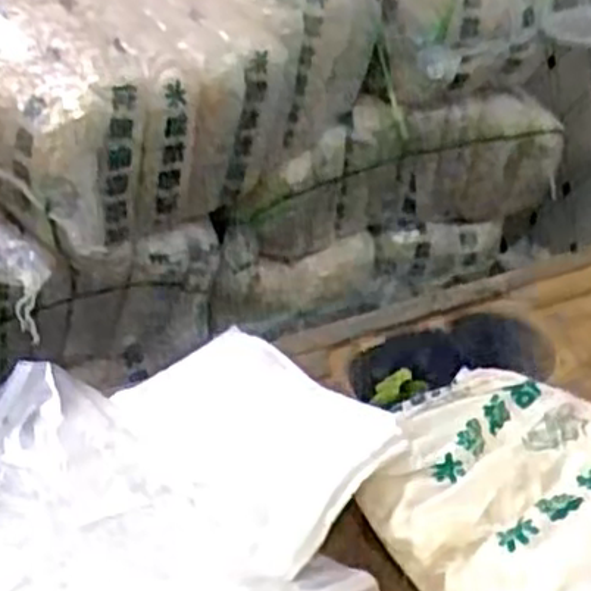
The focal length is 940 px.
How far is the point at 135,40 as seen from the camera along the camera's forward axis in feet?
3.416

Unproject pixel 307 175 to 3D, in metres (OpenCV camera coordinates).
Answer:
(0.015, -0.157, 1.261)

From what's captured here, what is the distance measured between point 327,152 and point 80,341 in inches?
16.07

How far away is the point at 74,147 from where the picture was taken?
0.966 metres

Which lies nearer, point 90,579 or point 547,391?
point 90,579

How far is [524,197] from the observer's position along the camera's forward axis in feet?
4.792

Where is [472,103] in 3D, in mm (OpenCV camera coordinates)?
(249, -270, 1384)

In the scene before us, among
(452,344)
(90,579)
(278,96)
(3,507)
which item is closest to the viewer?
(90,579)

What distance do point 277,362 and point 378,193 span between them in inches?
21.56

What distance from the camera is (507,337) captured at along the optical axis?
95.5 cm

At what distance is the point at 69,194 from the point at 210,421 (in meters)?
0.342

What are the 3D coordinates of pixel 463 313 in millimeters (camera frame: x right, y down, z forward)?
(170, 19, 981)

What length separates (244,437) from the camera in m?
0.753

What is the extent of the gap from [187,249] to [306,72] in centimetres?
25.5

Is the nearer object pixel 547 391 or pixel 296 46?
pixel 547 391

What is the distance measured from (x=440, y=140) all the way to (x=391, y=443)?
2.513 ft

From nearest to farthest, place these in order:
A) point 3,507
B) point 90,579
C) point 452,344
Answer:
point 90,579
point 3,507
point 452,344

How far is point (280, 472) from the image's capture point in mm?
713

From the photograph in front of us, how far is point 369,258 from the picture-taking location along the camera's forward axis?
1.412 meters

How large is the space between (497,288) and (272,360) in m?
0.271

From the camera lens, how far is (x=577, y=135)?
1.598 metres

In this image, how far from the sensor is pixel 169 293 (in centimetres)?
118.8

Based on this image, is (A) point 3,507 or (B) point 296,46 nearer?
(A) point 3,507
